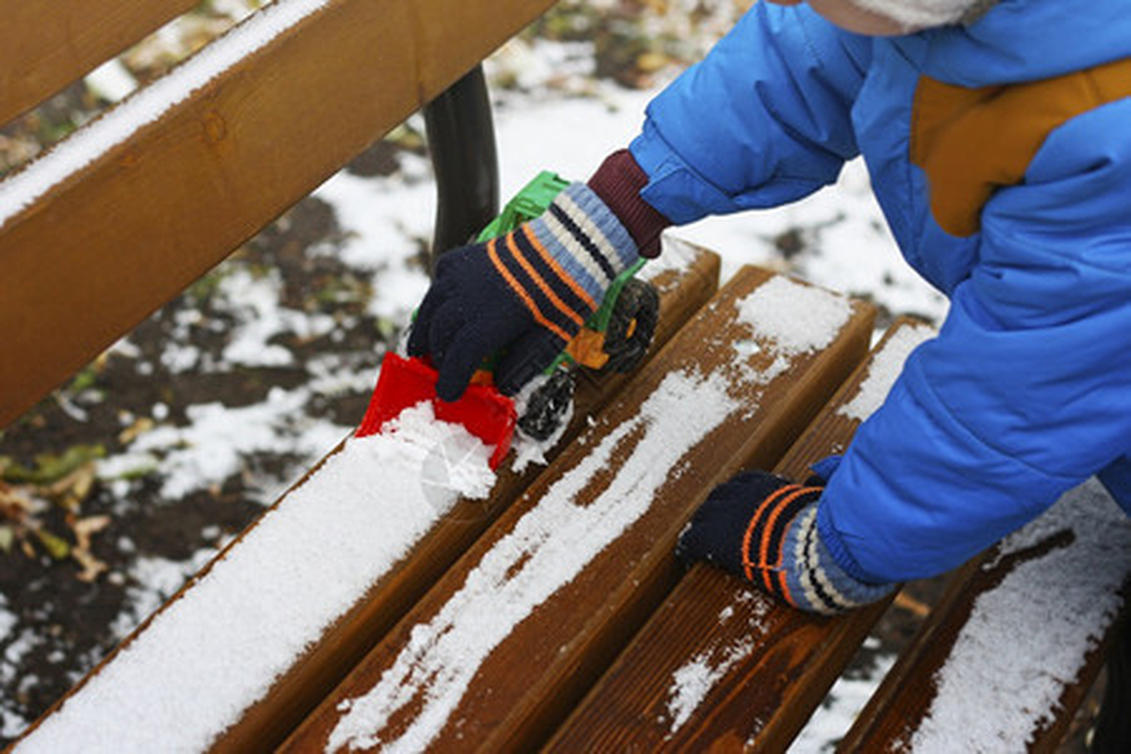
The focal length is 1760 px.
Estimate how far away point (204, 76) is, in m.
0.862
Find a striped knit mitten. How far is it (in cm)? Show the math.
Location: (521, 292)
Edges: (433, 363), (617, 219)
Span in the image = √((617 - 433)² + (363 - 219)²) = 234 px
True span ≈ 12.0 cm
Distance from the camera = focal length · true span / span in the image = 1760 · 12.0 / 234 = 90.3 cm
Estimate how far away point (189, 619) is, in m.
0.882
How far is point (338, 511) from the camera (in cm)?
92.6
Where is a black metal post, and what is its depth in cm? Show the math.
Location: (463, 162)
Edges: (458, 245), (471, 71)
Span in the image = √((471 - 458)² + (245 - 71)²) = 174 px
True span ≈ 11.0 cm
Distance from the camera = focal length · true span / span in the image = 1760 · 11.0 / 174 = 111.3 cm
